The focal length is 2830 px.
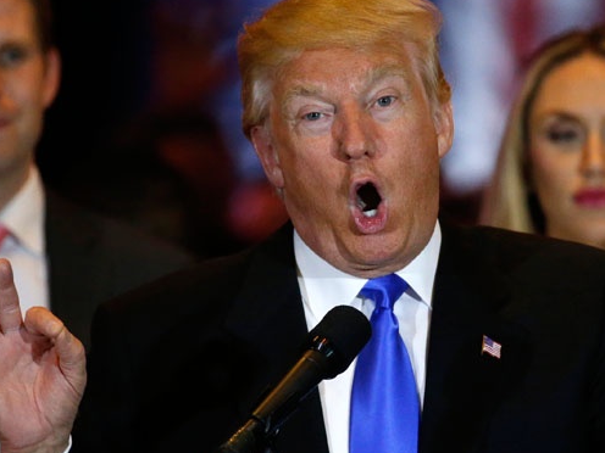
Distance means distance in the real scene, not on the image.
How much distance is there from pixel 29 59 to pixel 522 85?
1336 millimetres

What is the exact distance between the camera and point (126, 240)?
25.0ft

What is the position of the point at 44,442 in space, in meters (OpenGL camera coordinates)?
(-0.41, -0.35, -4.53)

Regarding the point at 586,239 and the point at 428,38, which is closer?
the point at 428,38

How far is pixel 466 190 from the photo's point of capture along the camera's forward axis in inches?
318

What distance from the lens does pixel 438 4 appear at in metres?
8.01

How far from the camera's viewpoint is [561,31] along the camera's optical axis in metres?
8.11

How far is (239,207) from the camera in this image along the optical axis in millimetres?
8045

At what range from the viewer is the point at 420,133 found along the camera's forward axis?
4.90m

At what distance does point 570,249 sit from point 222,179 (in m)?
3.08

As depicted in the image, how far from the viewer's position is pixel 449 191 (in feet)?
26.5

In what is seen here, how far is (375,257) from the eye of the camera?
4.78 m

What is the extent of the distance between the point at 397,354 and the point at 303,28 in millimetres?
607

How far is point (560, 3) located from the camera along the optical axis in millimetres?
8095

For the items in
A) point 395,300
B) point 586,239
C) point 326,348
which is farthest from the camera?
point 586,239

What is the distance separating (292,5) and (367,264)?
49 cm

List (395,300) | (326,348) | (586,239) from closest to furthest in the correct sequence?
(326,348) → (395,300) → (586,239)

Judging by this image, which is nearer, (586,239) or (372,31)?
(372,31)

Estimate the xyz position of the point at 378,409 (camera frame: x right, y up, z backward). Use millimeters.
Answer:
(125, -301, -4635)

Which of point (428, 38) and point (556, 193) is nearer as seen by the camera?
point (428, 38)

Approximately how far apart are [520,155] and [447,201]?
45 cm

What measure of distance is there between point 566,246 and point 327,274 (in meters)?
0.44

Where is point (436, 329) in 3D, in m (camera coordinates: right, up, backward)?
(0.23, -0.17, -4.77)
